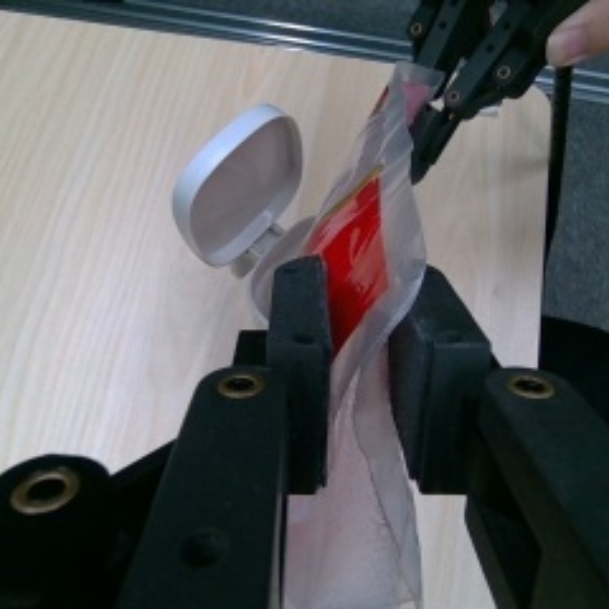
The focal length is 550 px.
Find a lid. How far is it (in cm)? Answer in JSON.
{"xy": [237, 186], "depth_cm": 26.5}
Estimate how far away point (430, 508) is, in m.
0.351
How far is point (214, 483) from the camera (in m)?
0.060
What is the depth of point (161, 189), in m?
0.434
